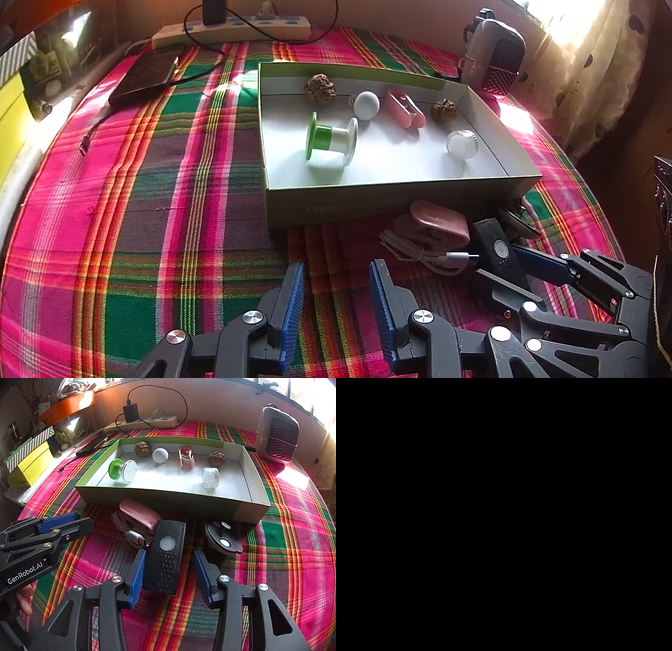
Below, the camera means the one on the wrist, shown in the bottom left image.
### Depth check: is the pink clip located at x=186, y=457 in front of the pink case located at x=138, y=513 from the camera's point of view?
No

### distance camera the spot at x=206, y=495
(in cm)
12.3

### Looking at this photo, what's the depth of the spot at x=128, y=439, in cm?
23.2

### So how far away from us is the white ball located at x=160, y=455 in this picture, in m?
0.208

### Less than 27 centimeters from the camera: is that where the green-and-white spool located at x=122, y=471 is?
Yes

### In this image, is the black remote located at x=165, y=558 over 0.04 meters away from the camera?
Yes

